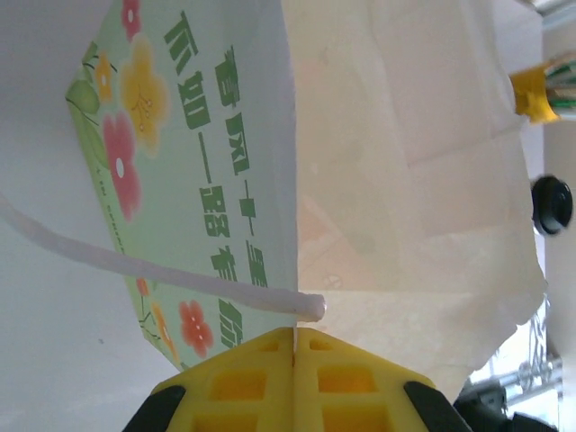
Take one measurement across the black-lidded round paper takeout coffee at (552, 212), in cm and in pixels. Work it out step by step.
Actual span ≈ 8.9 cm
Endpoints: (551, 174), (553, 235)
Apparent span = √((553 − 551)² + (235 − 174)²) = 61 px
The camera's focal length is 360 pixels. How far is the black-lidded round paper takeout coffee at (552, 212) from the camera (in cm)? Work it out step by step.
Depth = focal length × actual span ÷ apparent span = 360 × 8.9 ÷ 61 = 52.5 cm
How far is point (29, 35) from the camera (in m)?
0.305
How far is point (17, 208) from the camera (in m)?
0.298
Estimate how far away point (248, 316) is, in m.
0.119
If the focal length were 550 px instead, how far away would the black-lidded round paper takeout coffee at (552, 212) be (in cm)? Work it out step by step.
Depth = focal length × actual span ÷ apparent span = 550 × 8.9 ÷ 61 = 80.2 cm
